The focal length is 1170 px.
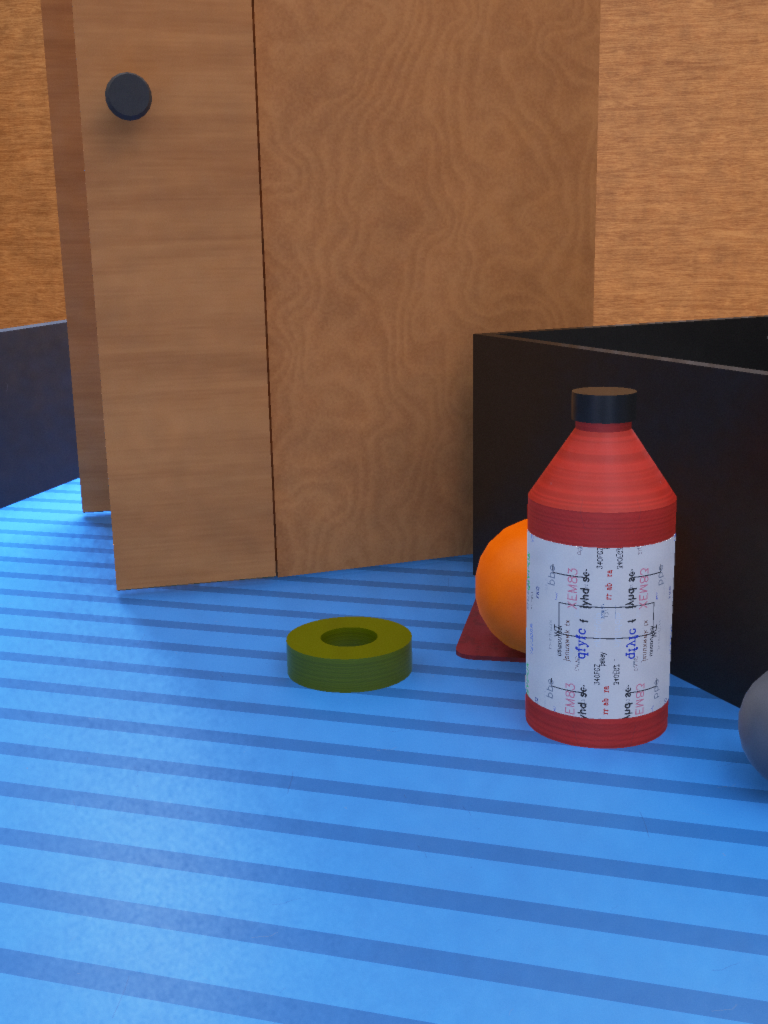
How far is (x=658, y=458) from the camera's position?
0.628m

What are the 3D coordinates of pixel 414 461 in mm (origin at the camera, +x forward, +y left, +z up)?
(840, -22, 36)

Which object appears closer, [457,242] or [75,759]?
[75,759]

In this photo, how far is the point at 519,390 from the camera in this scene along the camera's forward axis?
745 mm

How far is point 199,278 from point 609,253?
141.06 inches

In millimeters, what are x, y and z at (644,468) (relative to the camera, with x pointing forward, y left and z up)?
(536, -120, 20)

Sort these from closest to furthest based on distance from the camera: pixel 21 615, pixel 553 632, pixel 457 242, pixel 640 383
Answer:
pixel 553 632, pixel 640 383, pixel 21 615, pixel 457 242

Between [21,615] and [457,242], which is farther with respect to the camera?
[457,242]

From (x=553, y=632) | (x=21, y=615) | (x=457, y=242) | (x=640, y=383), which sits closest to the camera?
(x=553, y=632)

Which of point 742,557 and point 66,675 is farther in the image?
point 66,675

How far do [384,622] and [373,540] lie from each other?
0.173 m

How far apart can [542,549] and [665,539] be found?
56 millimetres

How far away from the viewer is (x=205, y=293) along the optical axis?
0.761 m

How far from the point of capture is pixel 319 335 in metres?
0.796

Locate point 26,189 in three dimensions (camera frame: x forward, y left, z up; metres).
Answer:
(4.552, 1.394, 1.258)

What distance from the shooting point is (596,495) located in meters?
0.527

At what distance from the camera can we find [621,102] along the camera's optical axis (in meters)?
4.010

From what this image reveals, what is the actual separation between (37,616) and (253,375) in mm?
212

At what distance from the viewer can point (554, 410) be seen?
71.2cm

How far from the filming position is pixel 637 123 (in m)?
4.015

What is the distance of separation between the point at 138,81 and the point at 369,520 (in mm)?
328

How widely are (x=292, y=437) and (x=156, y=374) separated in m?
0.102

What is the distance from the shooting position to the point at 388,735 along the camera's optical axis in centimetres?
56.9
